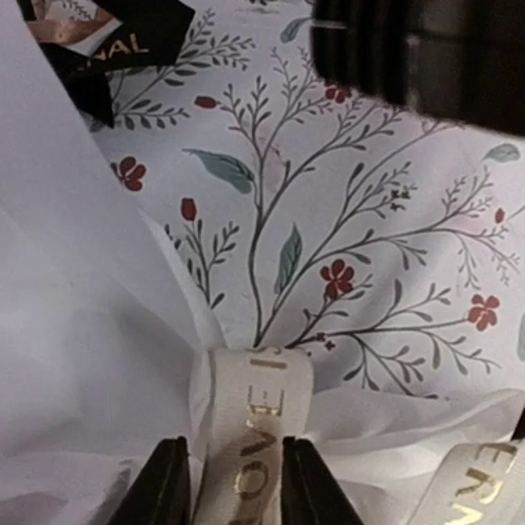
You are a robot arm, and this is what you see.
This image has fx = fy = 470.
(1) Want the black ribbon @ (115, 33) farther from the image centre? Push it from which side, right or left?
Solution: Right
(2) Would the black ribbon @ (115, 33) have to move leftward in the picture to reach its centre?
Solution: No
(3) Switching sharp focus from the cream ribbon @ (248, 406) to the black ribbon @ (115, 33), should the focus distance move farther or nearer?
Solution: Farther
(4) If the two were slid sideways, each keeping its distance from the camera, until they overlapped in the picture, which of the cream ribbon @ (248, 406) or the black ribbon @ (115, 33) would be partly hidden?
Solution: The black ribbon
